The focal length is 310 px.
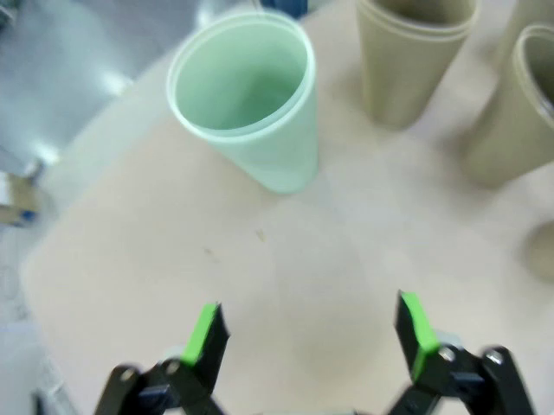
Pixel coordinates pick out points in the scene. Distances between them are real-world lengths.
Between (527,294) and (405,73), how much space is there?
0.263 meters

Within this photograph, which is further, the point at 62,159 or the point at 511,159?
the point at 62,159

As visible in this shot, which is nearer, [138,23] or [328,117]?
[328,117]

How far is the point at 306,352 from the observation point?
0.941 ft

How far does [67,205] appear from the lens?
1494 millimetres

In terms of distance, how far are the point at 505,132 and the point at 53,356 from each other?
58.4cm

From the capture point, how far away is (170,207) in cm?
33.8

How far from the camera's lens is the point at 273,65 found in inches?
8.00

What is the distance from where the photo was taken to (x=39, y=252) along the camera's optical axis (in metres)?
0.370

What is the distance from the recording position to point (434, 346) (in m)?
0.090

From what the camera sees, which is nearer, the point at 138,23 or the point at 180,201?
the point at 180,201

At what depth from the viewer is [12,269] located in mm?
1529

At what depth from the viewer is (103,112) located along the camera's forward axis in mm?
1566

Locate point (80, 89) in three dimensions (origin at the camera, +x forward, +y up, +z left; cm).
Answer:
(165.5, 80.6, 129.3)

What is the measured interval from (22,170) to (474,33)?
245.4 cm

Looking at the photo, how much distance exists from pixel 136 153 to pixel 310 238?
0.778 feet

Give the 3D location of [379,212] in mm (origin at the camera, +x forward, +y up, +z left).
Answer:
(297, 0, -100)
